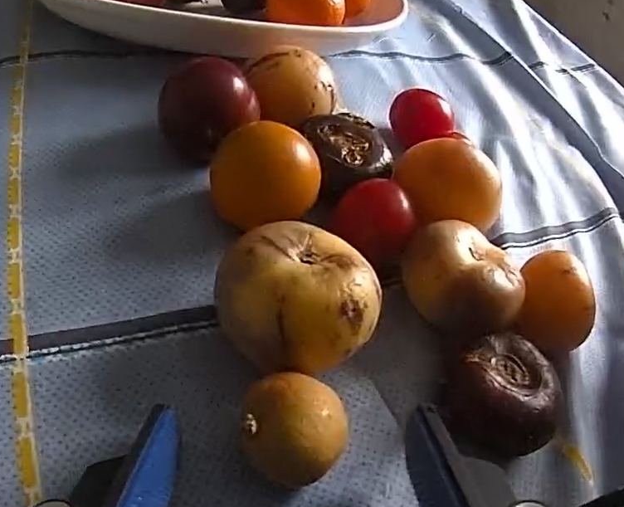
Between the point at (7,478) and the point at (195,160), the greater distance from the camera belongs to the point at (195,160).
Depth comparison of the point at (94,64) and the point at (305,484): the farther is the point at (94,64).
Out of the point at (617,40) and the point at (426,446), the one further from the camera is the point at (617,40).
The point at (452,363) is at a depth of 0.15 metres.
